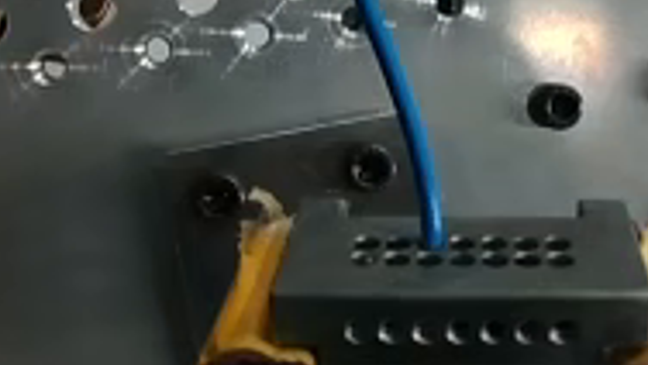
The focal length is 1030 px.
Prompt: From this vantage point, how far off is the black connector at (460, 284)?
Response: From the viewpoint of this photo, the black connector at (460, 284) is 10.8 cm away.

Prompt: How far away does pixel (460, 170) sit from the point where this was shot?
Response: The distance from the camera to pixel (460, 170) comes out to 21.8 cm.

Prompt: Estimate the camera's range to pixel (280, 297).
Response: Pixel (280, 297) lies at roughly 10.9 cm from the camera.

Prompt: How far apart are the black connector at (460, 284) and pixel (32, 256) in real space, point to point?
Response: The distance of the black connector at (460, 284) from pixel (32, 256) is about 12.8 cm.

Prompt: What's the distance from my viewpoint to pixel (591, 194)?
Response: The camera depth at pixel (591, 194) is 22.1 cm.

Prompt: What distance separates pixel (149, 153) from the camera?
Response: The estimated depth of pixel (149, 153) from the camera is 21.3 cm.

Prompt: Estimate the camera's range to pixel (32, 256).
Response: The distance from the camera to pixel (32, 256) comes out to 21.4 cm.

Prompt: Estimate the camera's range to pixel (194, 270).
Response: Along the camera's viewing axis, pixel (194, 270) is 21.4 cm out.

